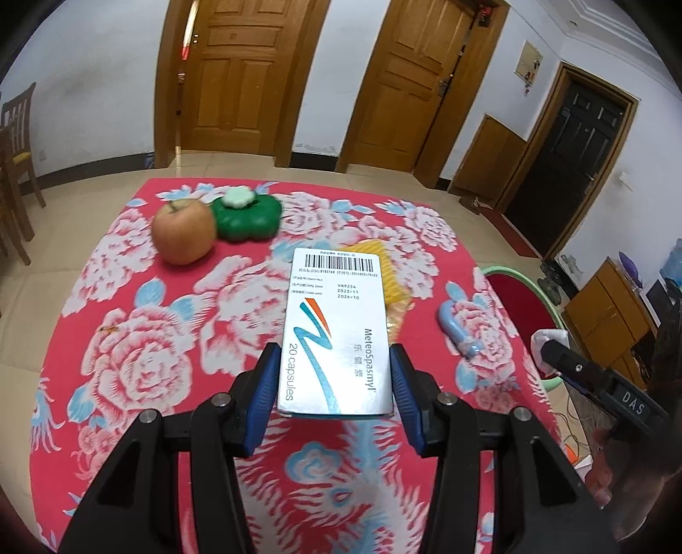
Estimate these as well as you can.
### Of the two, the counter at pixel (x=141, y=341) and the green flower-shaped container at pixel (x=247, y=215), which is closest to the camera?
I'd say the counter.

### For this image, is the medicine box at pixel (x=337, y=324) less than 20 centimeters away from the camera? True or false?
true

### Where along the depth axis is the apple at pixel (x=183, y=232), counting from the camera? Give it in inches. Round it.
Close to 8 inches.

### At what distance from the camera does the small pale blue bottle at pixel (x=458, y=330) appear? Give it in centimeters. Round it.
About 25 centimeters.

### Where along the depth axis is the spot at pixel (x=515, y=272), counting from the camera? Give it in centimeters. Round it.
The spot at pixel (x=515, y=272) sits about 42 centimeters away.

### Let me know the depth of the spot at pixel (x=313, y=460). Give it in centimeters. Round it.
Depth: 15 centimeters.

